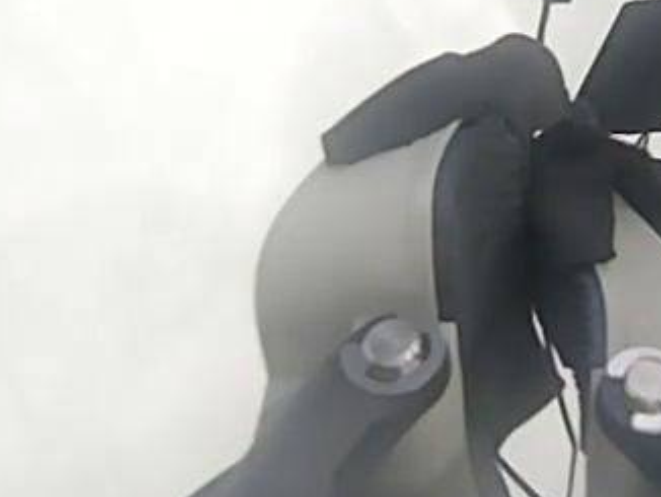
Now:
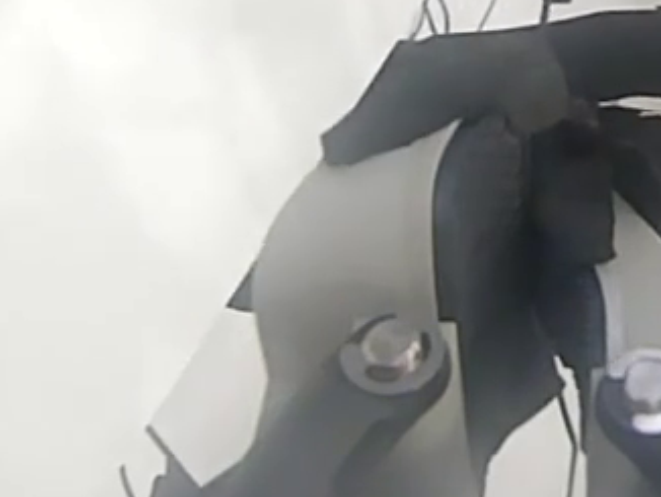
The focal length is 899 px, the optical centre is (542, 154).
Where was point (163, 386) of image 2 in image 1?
hidden
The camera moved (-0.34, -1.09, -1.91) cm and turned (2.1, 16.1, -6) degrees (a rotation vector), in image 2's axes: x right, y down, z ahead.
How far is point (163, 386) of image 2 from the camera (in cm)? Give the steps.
Same point in image 1: hidden, so can't triangulate
Estimated depth ≈ 41.3 cm
